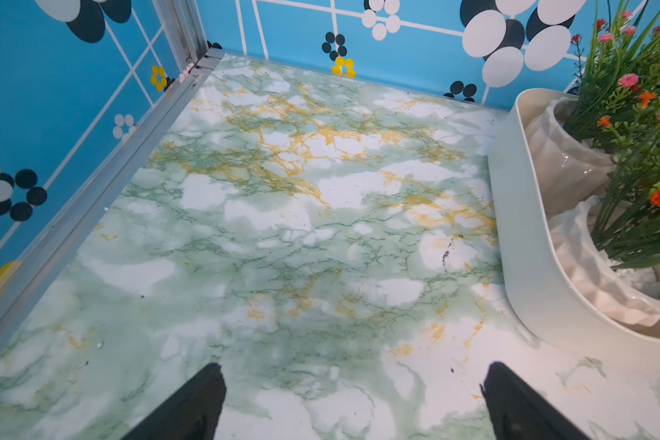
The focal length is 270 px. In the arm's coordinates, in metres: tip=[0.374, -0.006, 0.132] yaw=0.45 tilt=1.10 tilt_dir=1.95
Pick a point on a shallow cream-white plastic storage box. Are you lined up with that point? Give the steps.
Shallow cream-white plastic storage box: at (552, 307)
Going straight down, the gripper lands at: (327, 404)
Offset right in the image ≈ 0.157 m
Offset up in the image ≈ 0.054 m
Image right, in the arm's axes = (cos(yaw), sin(yaw)) = (cos(0.45), sin(0.45)) = (0.900, 0.435)
Image up, in the arm's axes = (-sin(yaw), cos(yaw)) = (-0.435, 0.900)
Move = offset right × image right + offset up × image up = 0.157 × (0.900, 0.435) + 0.054 × (-0.435, 0.900) = (0.118, 0.117) m
Target = tip + move = (0.374, -0.006) + (0.118, 0.117) = (0.492, 0.111) m
Distance to move = √(0.118² + 0.117²) = 0.166 m
Lined up (within 0.02 m)? 0.166 ≥ 0.02, so no
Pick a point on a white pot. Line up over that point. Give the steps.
White pot: at (574, 169)
Going straight down, the gripper lands at: (327, 404)
Offset right in the image ≈ 0.221 m
Offset up in the image ≈ 0.174 m
Image right, in the arm's axes = (cos(yaw), sin(yaw)) = (cos(0.45), sin(0.45)) = (0.900, 0.435)
Image up, in the arm's axes = (-sin(yaw), cos(yaw)) = (-0.435, 0.900)
Move = offset right × image right + offset up × image up = 0.221 × (0.900, 0.435) + 0.174 × (-0.435, 0.900) = (0.123, 0.253) m
Target = tip + move = (0.374, -0.006) + (0.123, 0.253) = (0.497, 0.247) m
Distance to move = √(0.123² + 0.253²) = 0.281 m
Lined up before the move (within 0.02 m)? 0.281 ≥ 0.02, so no
